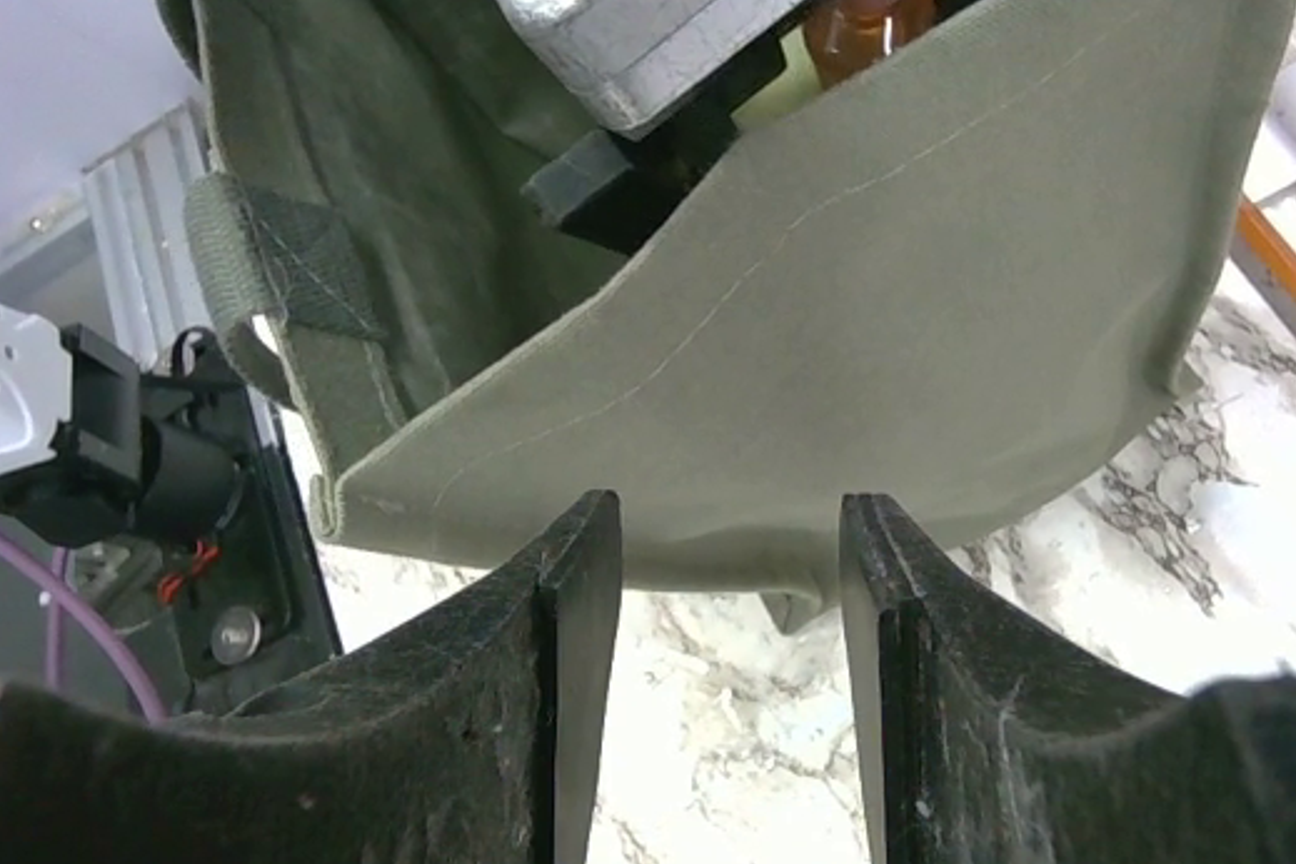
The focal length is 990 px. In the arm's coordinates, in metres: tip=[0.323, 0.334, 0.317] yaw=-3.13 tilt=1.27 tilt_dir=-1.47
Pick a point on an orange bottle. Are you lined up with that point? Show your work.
Orange bottle: pixel (872, 3)
Going straight down, the gripper lands at: (942, 676)
Error right in the image: about 0.012 m (measured parallel to the ground, though from here the point appears left of the landing spot)
Error up in the image: about 0.195 m
Image right, in the arm's axes = (cos(yaw), sin(yaw)) = (cos(-3.13), sin(-3.13)) = (-1.000, -0.012)
Image up, in the arm's axes = (-sin(yaw), cos(yaw)) = (0.012, -1.000)
Move = error right * image right + error up * image up = 0.012 * (-1.000, -0.012) + 0.195 * (0.012, -1.000) = (-0.010, -0.195) m
Goal = tip + move = (0.323, 0.334) + (-0.010, -0.195) = (0.313, 0.139) m
Distance to move = sqrt((-0.010)^2 + (-0.195)^2) = 0.195 m
Lined up (within 0.02 m)? 0.195 >= 0.02, so no
